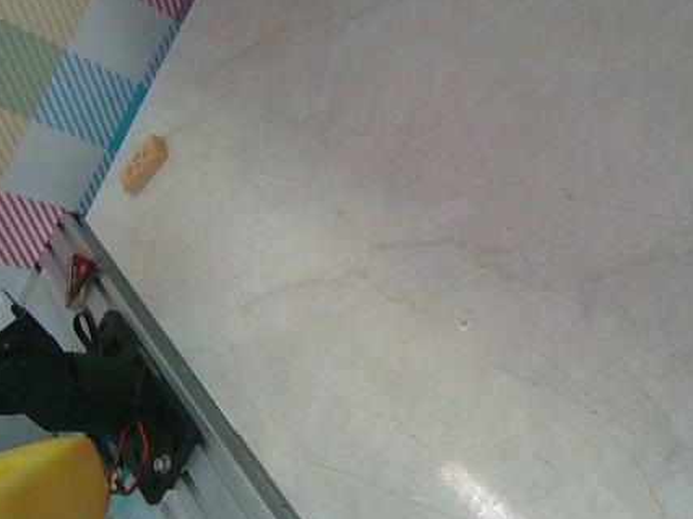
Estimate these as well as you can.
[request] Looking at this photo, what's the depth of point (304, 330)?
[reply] The camera is 0.452m from point (304, 330).
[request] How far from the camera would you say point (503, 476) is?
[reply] Close to 0.324m.
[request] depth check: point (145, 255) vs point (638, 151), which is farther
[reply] Point (145, 255), by depth.
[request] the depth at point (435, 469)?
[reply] Roughly 0.353m from the viewpoint.
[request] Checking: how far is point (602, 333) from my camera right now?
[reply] About 0.304m from the camera.
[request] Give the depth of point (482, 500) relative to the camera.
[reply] About 0.329m from the camera.
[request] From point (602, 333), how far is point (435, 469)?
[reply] Straight line: 0.120m.
